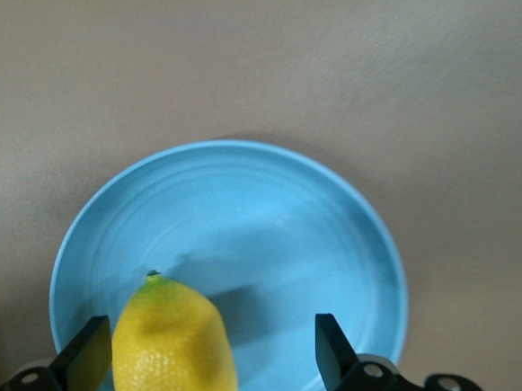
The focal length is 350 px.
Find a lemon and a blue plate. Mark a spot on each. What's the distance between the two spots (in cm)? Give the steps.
Lemon: pixel (173, 361), depth ≈ 15.3 cm
Blue plate: pixel (251, 223), depth ≈ 19.6 cm
Offset in the image plane ≈ 6.8 cm
Depth offset = 19.6 - 15.3 = 4.3 cm
Distance = √(offset in the image plane² + depth offset²) = √(6.8² + 4.3²) = 8.0 cm
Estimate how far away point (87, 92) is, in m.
0.192
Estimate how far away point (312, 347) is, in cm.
20.5
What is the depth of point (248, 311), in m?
0.205
